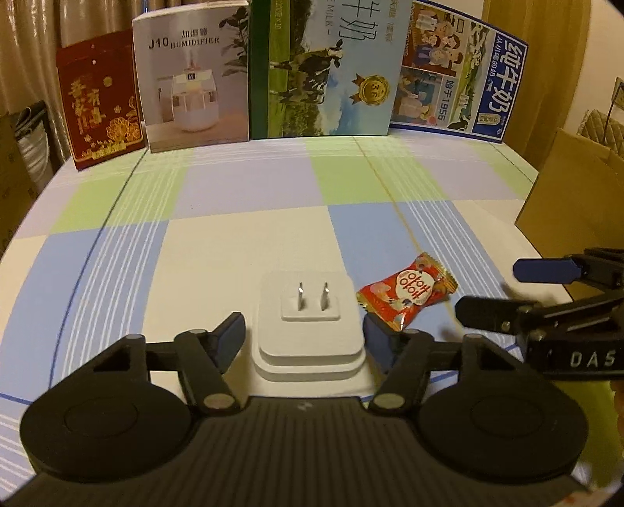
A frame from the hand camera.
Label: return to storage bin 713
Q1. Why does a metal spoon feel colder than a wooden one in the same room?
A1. Metal conducts heat away from your hand faster than wood does.

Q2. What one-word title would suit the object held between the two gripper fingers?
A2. Charger

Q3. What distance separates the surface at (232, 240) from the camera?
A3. 227 millimeters

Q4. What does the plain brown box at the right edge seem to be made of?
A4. Brown cardboard

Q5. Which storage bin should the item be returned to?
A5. It should be returned to storage bin 713.

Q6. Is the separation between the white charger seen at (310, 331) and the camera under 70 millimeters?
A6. nope

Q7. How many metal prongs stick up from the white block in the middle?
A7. Two prongs

